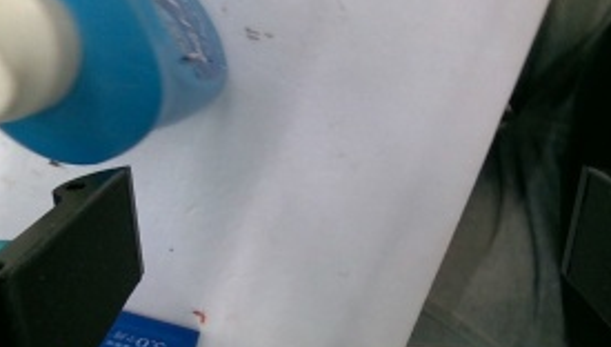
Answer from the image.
Is the blue bottle near [116, 54] located more distant from the camera compared to the surface at [178, 43]? -> No.
Please compare the surface at [361, 98] and the surface at [158, 21] and say which is nearer to the camera. -> The surface at [158, 21].
Tell me how far into the scene the surface at [165, 212] sits, measured from the camera. -> ~0.31 metres.
Need depth of the surface at [238, 181] from the camera. -> ~0.31 metres.
The surface at [447, 125] is how far from the camera? -> ~0.31 metres.
